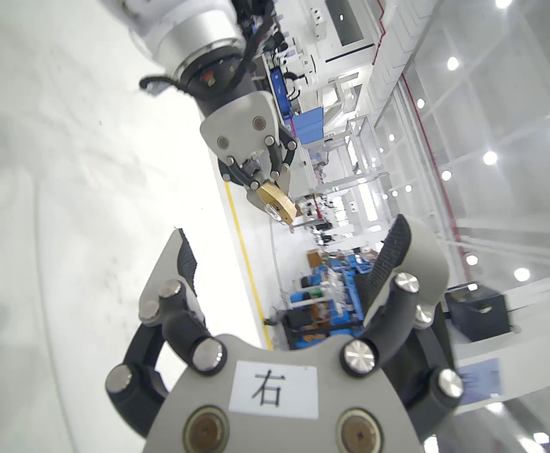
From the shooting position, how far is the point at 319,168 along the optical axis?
11.088 ft

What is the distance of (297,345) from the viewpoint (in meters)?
2.60

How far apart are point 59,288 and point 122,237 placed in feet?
0.30

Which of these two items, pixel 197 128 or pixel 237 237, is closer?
pixel 197 128

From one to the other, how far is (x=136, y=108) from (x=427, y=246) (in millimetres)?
463

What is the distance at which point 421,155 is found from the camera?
4971 millimetres

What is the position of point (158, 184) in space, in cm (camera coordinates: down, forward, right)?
(-6.0, 36.0, -20.9)

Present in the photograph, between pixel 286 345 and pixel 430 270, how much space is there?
3118mm

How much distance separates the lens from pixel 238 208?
244.2 cm

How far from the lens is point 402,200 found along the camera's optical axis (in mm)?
6143

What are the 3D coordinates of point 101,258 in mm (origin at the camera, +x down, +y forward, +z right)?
(51, 241, -215)

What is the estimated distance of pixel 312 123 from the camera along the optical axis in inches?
213.23

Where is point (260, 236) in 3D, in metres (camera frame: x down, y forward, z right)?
(0.262, 2.910, -0.206)

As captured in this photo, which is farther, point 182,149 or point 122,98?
point 182,149

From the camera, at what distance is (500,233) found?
3517mm

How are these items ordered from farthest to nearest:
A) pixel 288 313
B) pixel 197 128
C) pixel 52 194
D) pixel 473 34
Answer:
pixel 473 34 → pixel 288 313 → pixel 197 128 → pixel 52 194

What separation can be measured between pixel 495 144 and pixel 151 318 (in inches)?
204.41

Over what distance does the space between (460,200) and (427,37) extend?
361.9cm

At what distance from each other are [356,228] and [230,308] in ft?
20.62

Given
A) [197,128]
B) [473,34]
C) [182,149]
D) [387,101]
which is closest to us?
[182,149]

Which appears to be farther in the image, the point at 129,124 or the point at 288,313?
the point at 288,313

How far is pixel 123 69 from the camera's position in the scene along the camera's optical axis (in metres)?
0.34

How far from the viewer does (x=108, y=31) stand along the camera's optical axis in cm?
32.1
